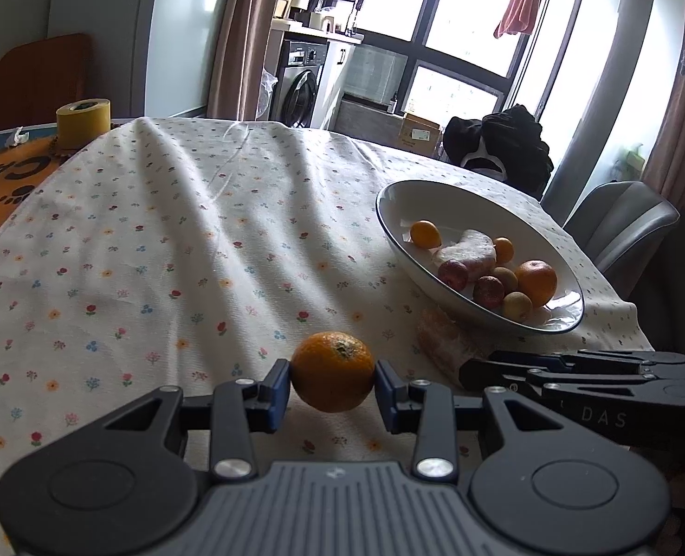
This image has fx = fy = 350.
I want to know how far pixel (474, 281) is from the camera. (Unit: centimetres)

about 26.6 centimetres

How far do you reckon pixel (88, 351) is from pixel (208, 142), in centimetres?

about 32.3 centimetres

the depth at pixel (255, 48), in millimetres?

about 1026 millimetres

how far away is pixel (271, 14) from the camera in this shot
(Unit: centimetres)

about 96.4 centimetres

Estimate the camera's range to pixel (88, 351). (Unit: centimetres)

about 14.8 centimetres

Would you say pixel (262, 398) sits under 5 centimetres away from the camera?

no

